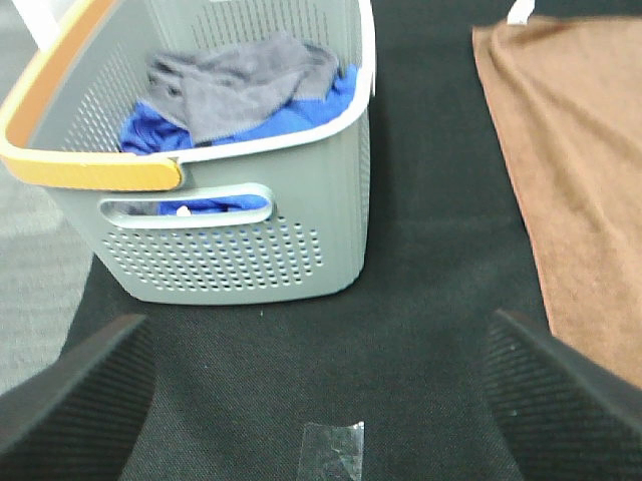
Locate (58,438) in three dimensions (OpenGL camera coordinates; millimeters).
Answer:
(-41, -34, -78)

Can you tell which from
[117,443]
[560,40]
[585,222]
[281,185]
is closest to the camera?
[117,443]

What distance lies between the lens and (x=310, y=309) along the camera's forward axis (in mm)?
428

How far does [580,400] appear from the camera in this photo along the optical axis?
0.083m

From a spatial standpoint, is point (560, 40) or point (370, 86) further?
point (560, 40)

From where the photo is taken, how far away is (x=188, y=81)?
0.551 m

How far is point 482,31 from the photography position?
26.43 inches

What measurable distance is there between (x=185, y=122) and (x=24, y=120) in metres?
0.179

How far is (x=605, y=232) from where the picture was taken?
0.437m

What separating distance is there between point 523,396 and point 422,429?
0.908ft

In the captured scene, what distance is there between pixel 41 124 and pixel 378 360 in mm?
313

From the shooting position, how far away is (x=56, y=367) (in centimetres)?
9.0

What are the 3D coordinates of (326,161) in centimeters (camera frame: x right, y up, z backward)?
(0.5, 3.6, -31.0)

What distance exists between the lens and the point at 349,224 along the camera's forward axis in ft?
1.223

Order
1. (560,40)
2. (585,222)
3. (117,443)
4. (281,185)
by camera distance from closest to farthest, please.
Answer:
(117,443), (281,185), (585,222), (560,40)

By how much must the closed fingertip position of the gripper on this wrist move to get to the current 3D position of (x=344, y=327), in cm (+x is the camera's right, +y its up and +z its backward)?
(2.1, -5.9, -29.2)

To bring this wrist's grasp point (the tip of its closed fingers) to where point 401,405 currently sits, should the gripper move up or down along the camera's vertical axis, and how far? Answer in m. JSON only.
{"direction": "down", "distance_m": 0.106}

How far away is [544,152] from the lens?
51.3 cm

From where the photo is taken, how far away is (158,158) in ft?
0.953

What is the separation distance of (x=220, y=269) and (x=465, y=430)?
8.43 inches

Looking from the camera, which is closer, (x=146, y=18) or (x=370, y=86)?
(x=370, y=86)

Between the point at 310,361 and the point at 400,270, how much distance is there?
11.5 centimetres

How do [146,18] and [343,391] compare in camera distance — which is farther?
[146,18]

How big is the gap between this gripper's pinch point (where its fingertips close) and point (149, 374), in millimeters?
40

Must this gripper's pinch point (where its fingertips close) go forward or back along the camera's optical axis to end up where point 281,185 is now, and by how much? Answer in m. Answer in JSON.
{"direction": "forward", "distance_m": 0.197}

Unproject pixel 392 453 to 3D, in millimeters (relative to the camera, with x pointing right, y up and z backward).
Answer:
(51, -163, -345)

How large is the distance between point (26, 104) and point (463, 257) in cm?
36.9
